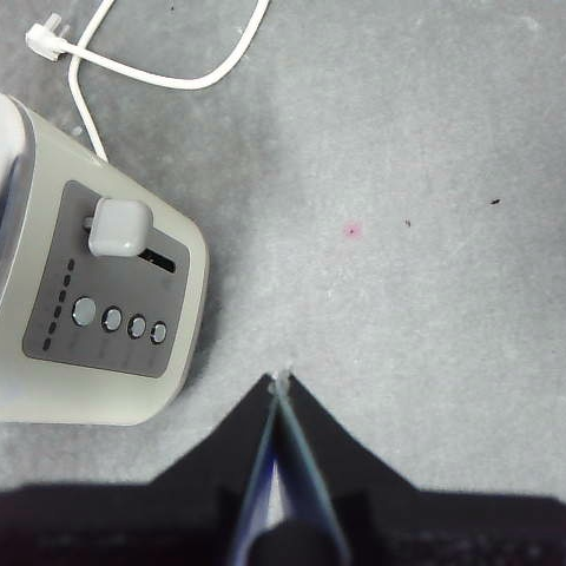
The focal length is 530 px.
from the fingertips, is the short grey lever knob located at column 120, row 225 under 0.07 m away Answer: No
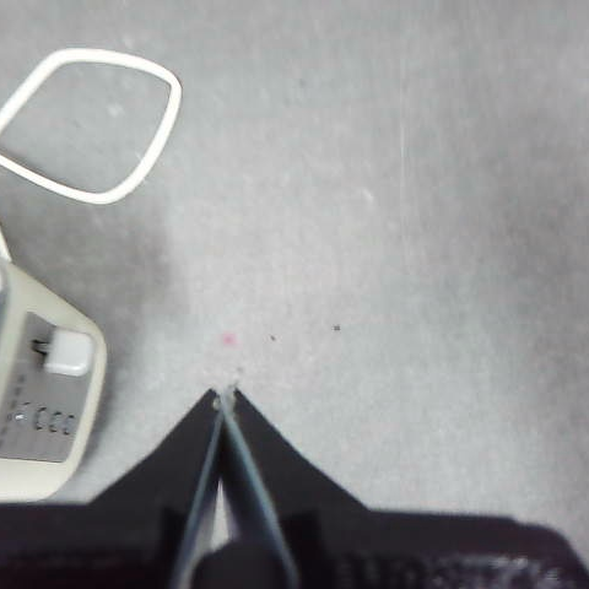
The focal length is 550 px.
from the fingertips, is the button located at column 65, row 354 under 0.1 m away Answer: No
